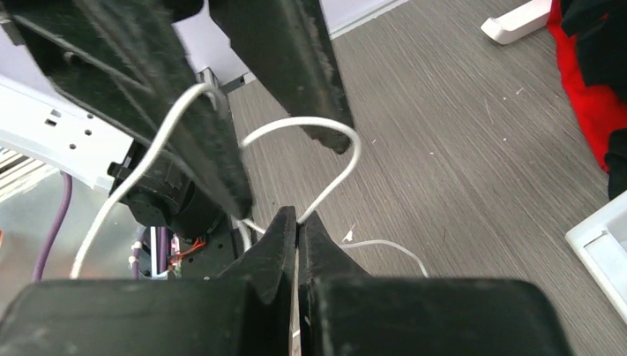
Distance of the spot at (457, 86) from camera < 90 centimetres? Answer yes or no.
yes
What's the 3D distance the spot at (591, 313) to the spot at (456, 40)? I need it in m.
0.345 metres
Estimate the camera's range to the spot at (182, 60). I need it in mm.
82 millimetres
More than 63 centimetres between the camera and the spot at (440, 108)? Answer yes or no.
no
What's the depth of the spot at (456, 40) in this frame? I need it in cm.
49.3 centimetres
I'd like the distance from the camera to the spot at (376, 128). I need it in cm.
46.4 centimetres
